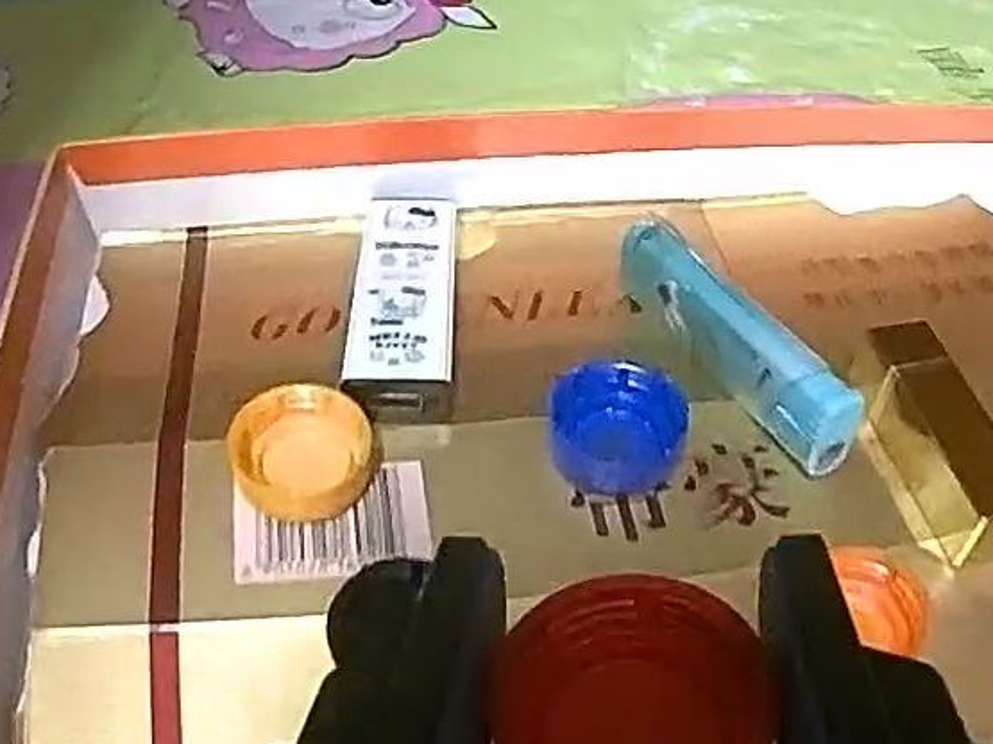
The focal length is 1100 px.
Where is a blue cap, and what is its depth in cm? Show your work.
Position in the image: (614, 419)
Endpoints: (550, 428), (687, 428)
Size in the image = 687 − 550 = 137 px
Physical size ≈ 3.0 cm
Distance = focal length × physical size ÷ size in the image = 1100 × 3.0 ÷ 137 = 24.1 cm
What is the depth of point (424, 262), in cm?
27.3
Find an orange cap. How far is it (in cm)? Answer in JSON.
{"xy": [296, 442], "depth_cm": 22.1}
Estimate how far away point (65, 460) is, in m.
0.22
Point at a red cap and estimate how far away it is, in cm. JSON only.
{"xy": [634, 701], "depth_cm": 10.8}
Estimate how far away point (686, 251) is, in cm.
27.2
